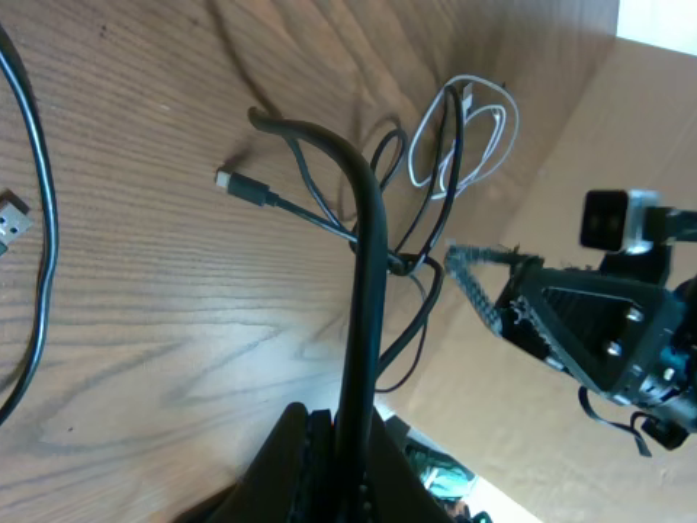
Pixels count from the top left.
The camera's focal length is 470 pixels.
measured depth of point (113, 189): 7.6 inches
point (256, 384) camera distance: 15.5 inches
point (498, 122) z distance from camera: 21.5 inches
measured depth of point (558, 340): 9.8 inches
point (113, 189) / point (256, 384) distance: 9.5 inches
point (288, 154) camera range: 10.8 inches
